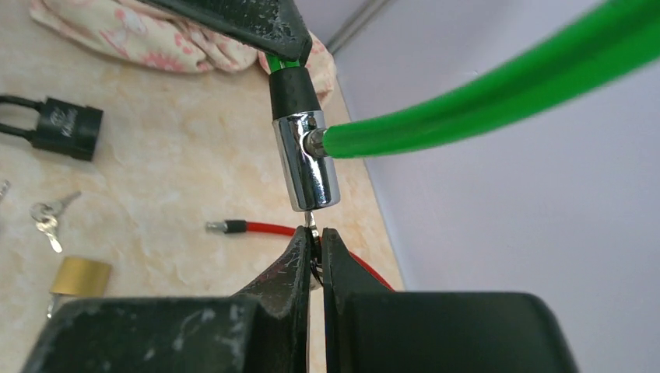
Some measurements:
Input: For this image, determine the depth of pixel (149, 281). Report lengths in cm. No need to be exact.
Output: ~34 cm
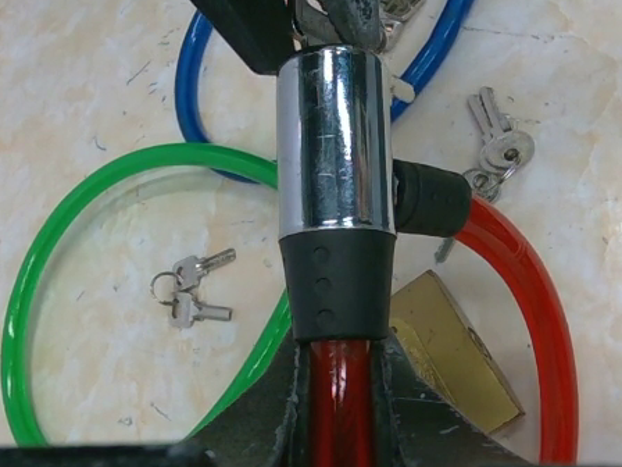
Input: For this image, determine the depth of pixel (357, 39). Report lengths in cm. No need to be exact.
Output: ~13 cm
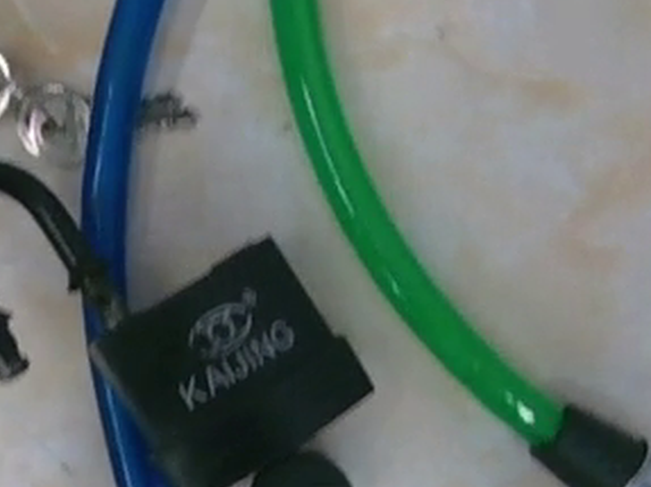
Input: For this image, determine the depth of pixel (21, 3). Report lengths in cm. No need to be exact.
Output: ~26 cm
